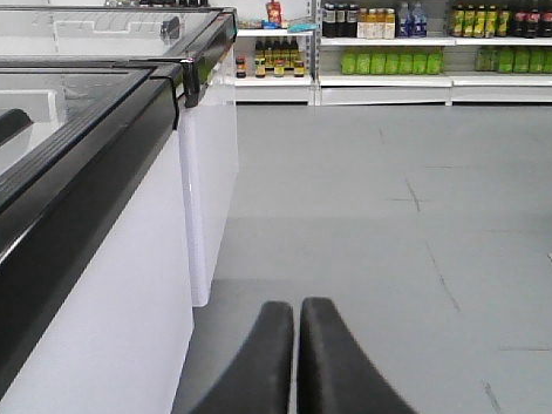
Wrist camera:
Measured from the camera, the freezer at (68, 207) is 1.5 ft away.
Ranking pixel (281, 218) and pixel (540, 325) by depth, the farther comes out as pixel (281, 218).
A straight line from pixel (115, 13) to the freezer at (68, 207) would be 3.8 ft long.
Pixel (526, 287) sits 6.0 ft from the camera.
